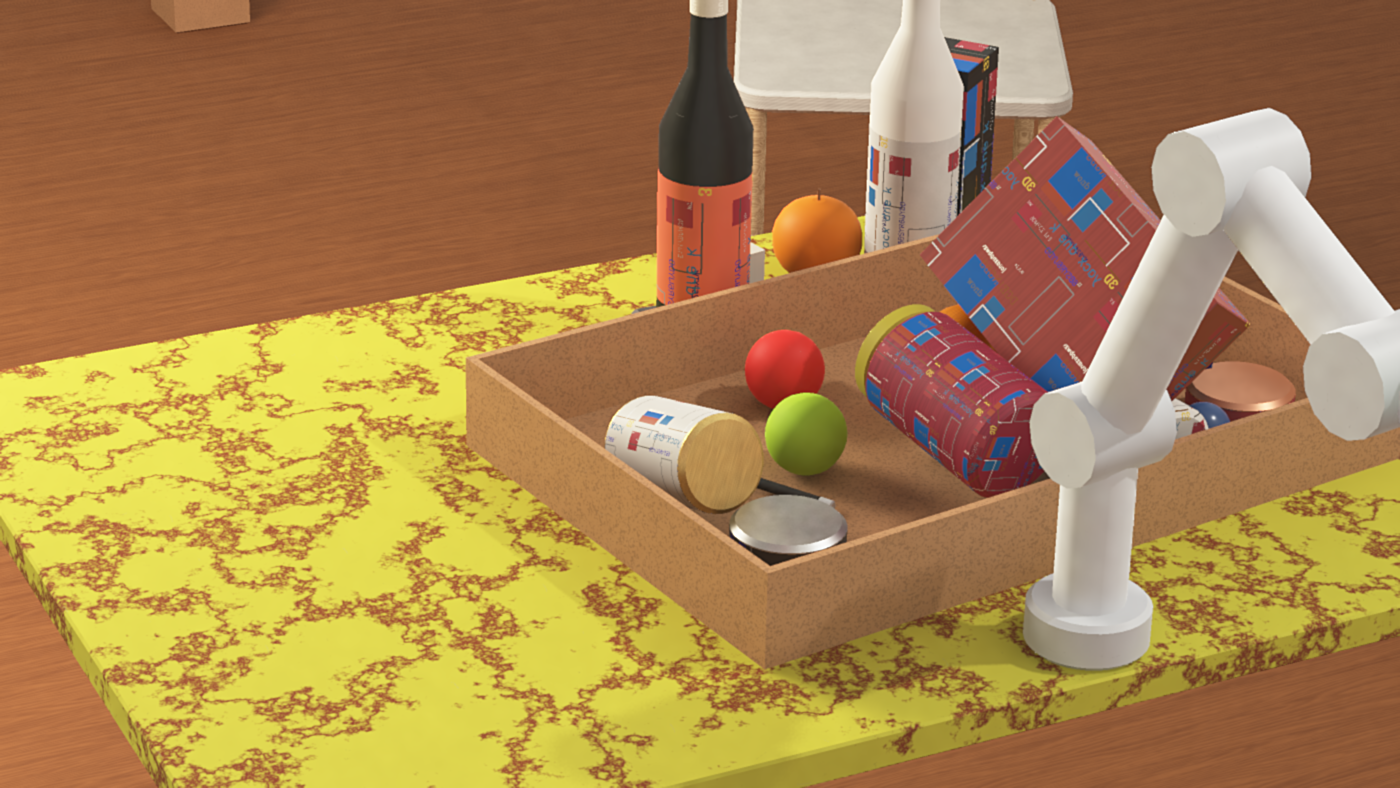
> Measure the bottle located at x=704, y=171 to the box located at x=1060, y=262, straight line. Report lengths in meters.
About 0.33 metres.
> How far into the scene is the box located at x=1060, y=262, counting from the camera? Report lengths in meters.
The box located at x=1060, y=262 sits about 2.50 metres away.
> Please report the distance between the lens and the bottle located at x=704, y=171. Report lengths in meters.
Close to 2.67 metres.
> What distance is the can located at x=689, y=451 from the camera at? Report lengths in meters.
That's 2.42 metres.
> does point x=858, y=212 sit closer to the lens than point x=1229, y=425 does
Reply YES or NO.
NO.
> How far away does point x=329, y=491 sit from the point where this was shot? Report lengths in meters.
The depth is 2.53 metres.
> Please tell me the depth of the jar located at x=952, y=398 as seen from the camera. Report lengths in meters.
I'd estimate 2.42 metres.
